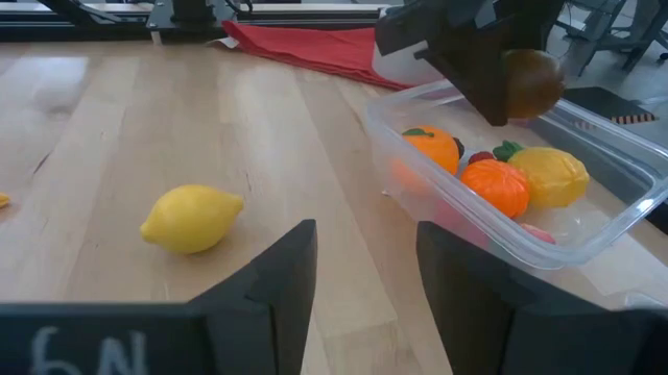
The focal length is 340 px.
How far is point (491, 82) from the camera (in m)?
0.23
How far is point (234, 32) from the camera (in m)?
0.48
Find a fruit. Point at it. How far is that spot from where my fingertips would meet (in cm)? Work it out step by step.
Where the fingertips would meet: at (366, 242), depth ≈ 10.9 cm
Fruit: at (530, 84), depth ≈ 23.5 cm
Forward = object depth − fingertip depth = 23.5 − 10.9 = 12.6 cm
Right of the fingertips ≈ 12.7 cm
Down from the fingertips ≈ -8.8 cm
Straight-line distance = √(forward² + right² + down²) = √(12.6² + 12.7² + (-8.8)²) = 19.9 cm
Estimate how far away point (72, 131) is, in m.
0.32
